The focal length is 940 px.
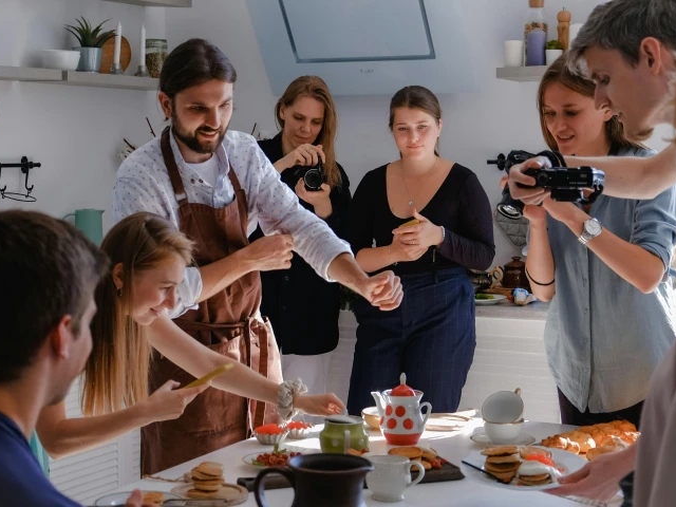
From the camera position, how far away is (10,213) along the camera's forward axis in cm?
108

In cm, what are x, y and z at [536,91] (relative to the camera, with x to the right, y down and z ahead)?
(85, -70, 412)

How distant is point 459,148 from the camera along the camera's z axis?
14.0 feet

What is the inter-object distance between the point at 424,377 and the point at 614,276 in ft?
3.40

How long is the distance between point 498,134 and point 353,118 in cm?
71

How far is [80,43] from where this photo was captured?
4.05 m

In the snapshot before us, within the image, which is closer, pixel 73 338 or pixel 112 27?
pixel 73 338

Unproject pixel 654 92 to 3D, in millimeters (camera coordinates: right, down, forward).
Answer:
(615, -314, 1864)

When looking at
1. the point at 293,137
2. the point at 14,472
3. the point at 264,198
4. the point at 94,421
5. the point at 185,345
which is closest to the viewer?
the point at 14,472

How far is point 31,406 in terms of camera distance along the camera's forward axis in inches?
41.4

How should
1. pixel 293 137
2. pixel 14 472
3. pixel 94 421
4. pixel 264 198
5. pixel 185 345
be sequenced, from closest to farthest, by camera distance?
1. pixel 14 472
2. pixel 94 421
3. pixel 185 345
4. pixel 264 198
5. pixel 293 137

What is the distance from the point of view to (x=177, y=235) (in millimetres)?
1981

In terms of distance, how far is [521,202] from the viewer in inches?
91.5

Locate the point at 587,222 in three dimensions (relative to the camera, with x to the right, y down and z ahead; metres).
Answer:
(0.59, -0.07, 2.25)

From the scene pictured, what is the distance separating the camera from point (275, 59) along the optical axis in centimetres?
439

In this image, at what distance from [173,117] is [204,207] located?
0.82 feet

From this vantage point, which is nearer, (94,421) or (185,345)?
(94,421)

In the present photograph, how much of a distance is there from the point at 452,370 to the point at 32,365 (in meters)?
2.36

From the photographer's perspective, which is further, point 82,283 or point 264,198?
point 264,198

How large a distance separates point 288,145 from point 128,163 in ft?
3.91

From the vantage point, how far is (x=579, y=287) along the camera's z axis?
7.79 ft

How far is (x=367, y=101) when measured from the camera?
176 inches

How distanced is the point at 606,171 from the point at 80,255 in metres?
1.47
